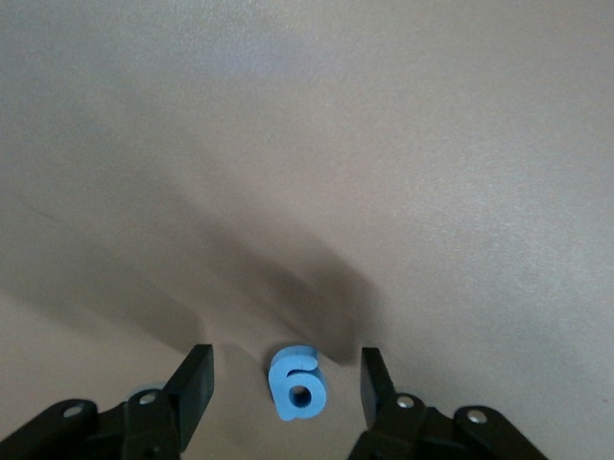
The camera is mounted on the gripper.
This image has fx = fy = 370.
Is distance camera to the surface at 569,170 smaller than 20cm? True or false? True.
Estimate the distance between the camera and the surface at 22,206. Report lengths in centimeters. 15.0
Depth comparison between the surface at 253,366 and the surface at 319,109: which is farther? surface at 253,366
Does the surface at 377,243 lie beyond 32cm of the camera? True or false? False.
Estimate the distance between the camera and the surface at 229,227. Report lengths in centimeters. 15.0
